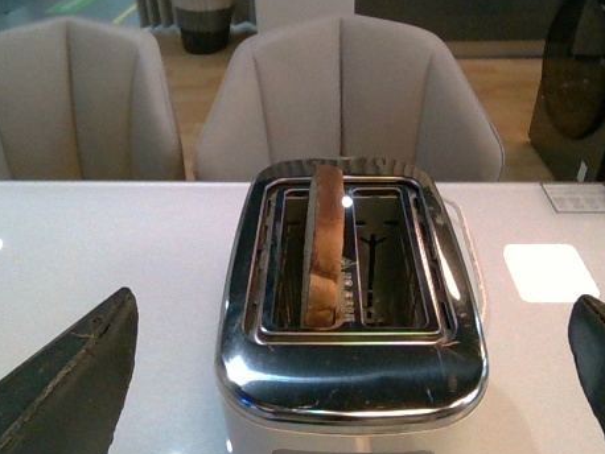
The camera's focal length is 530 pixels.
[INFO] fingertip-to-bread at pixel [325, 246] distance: 21.0 cm
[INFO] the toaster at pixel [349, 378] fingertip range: 18.6 cm
